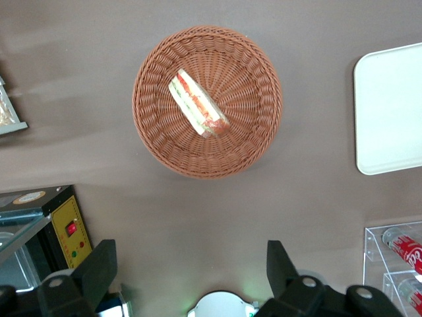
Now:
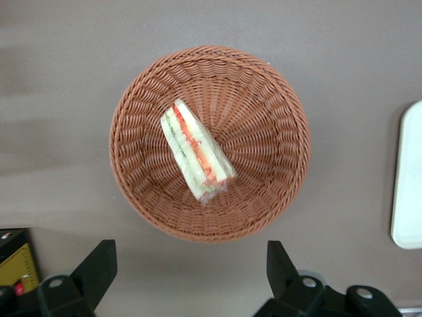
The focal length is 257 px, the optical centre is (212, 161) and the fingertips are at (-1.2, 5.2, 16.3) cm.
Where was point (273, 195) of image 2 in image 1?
[258, 137]
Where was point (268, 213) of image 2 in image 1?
[255, 151]
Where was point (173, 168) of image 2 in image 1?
[180, 124]
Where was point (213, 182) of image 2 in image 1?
[211, 122]
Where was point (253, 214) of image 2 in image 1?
[245, 154]
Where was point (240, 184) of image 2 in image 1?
[233, 133]
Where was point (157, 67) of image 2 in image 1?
[163, 45]
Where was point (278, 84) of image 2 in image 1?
[253, 49]
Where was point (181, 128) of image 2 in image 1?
[184, 89]
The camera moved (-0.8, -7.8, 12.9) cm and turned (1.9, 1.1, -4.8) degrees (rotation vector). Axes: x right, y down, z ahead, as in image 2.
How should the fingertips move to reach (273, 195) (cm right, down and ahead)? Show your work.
In image 1: (258, 137)
Lens distortion: small
With the camera's turn undone = (258, 137) rotated by (-1.9, -1.1, 4.8) degrees = (254, 149)
Disparity in y = 149 - 195 = -46 px
Pixels from centre = 149 - 161 = -12 px
Depth = (focal length · move down - pixels from centre · move ahead) / disparity = (257 · (-7.8) - (-12) · 12.9) / (-46) = (-2004.6 - (-154.8)) / (-46) = -1849.8 / (-46) = 40.2 cm
Right of the camera = (x - centre x) · depth / focal length = (273 - 212) · 40.2 / 257 = 9.5 cm
Down from the camera = (y - centre y) · depth / focal length = (195 - 161) · 40.2 / 257 = 5.3 cm
Offset = (right, down, depth) - fingertips = (9.5, 5.3, 40.2) - (-1.2, 5.2, 16.3) = (10.7, 0.1, 23.9) cm
Between the fingers? no
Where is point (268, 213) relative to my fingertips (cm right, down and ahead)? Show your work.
In image 1: (255, 151)
Lens distortion: small
With the camera's turn undone = (255, 151) rotated by (-1.9, -1.1, 4.8) degrees = (250, 163)
Disparity in y = 163 - 213 = -50 px
Pixels from centre = 163 - 161 = 2 px
Depth = (focal length · move down - pixels from centre · move ahead) / disparity = (257 · (-7.8) - 2 · 12.9) / (-50) = (-2004.6 - 25.8) / (-50) = -2030.4 / (-50) = 40.6 cm
Right of the camera = (x - centre x) · depth / focal length = (268 - 212) · 40.6 / 257 = 8.8 cm
Down from the camera = (y - centre y) · depth / focal length = (213 - 161) · 40.6 / 257 = 8.2 cm
Offset = (right, down, depth) - fingertips = (8.8, 8.2, 40.6) - (-1.2, 5.2, 16.3) = (10.0, 3.0, 24.3) cm
Between the fingers? no
